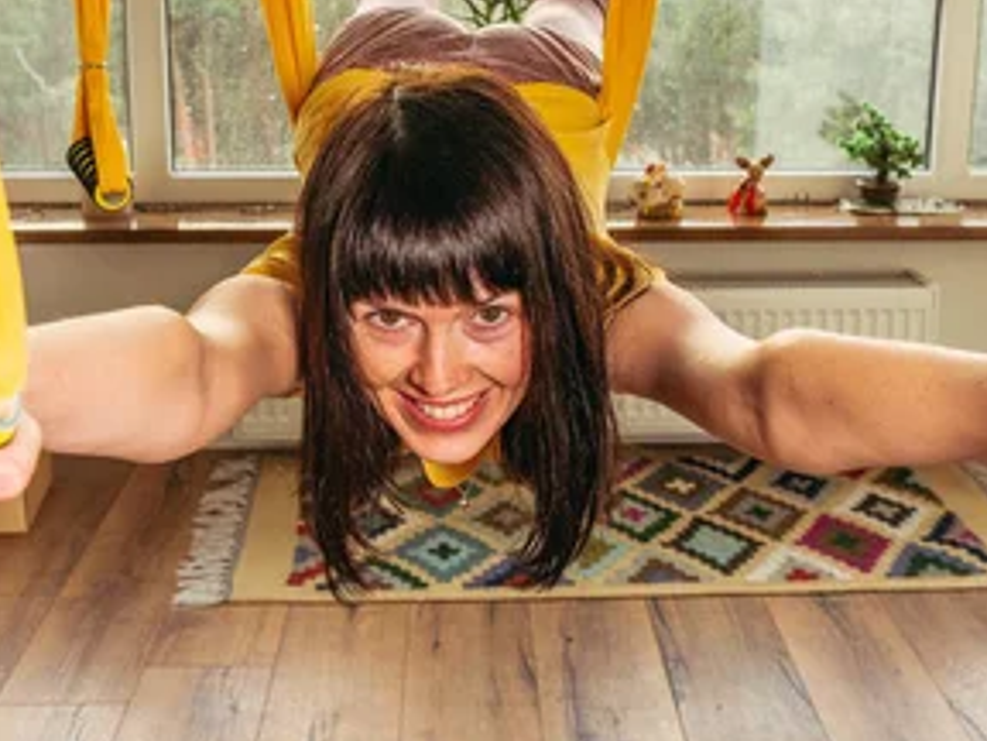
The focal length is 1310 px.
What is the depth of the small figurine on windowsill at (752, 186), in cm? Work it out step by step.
Endpoints: (753, 157), (745, 219)
Actual size ~ 14.5 cm
Size in pixels = sqrt((753 - 745)**2 + (219 - 157)**2) = 63 px
Depth = focal length * actual size / size in pixels = 1310 * 14.5 / 63 = 301.5 cm
